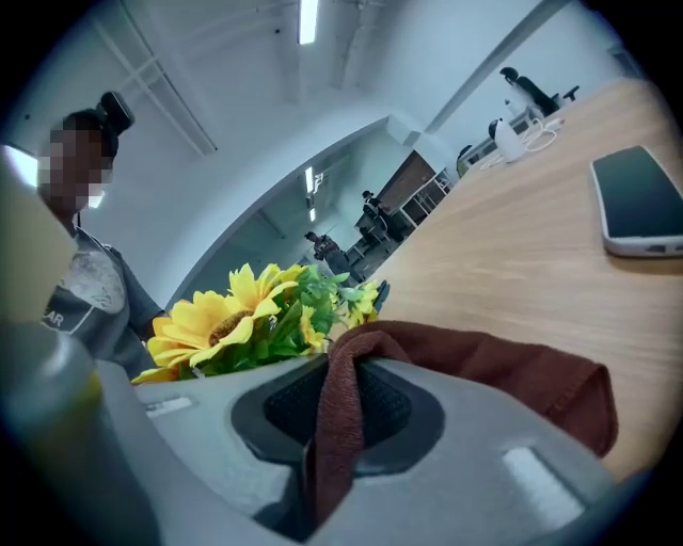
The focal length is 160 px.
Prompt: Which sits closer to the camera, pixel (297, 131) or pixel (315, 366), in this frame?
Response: pixel (315, 366)

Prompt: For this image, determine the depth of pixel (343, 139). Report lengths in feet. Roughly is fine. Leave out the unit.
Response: 7

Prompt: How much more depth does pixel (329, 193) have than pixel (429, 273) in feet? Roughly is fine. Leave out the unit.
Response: 18

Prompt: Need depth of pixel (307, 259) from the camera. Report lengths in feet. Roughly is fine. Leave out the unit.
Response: 19

